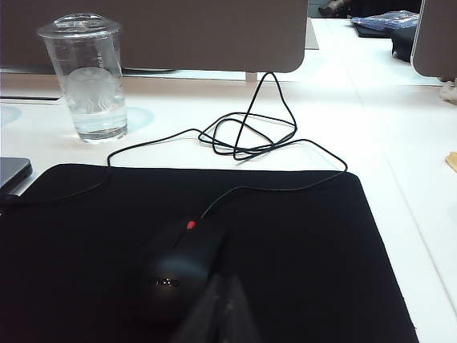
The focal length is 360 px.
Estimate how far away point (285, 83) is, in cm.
72.1
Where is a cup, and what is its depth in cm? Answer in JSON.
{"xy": [81, 41], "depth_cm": 41.9}
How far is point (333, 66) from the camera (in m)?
0.826
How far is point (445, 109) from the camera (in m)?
0.613
